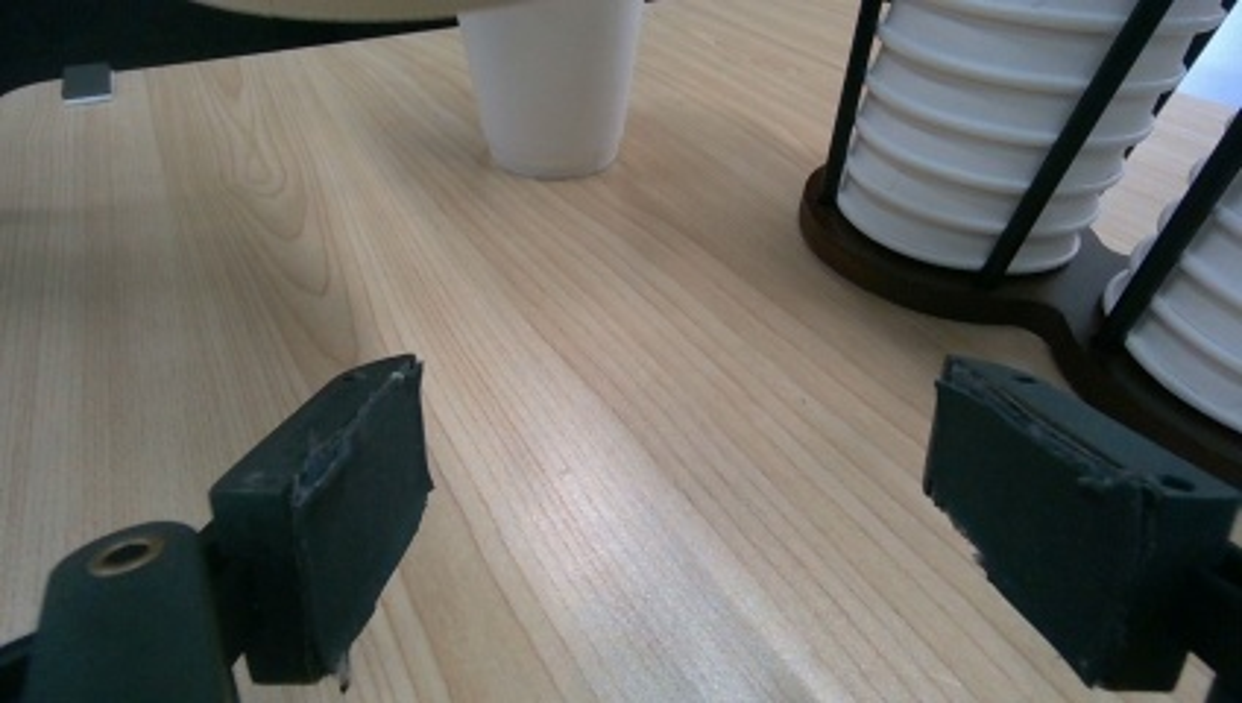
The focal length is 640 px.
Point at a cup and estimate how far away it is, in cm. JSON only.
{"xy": [549, 48], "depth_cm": 23.7}
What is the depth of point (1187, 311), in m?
0.165
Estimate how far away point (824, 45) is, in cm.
42.8
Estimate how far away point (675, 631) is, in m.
0.133
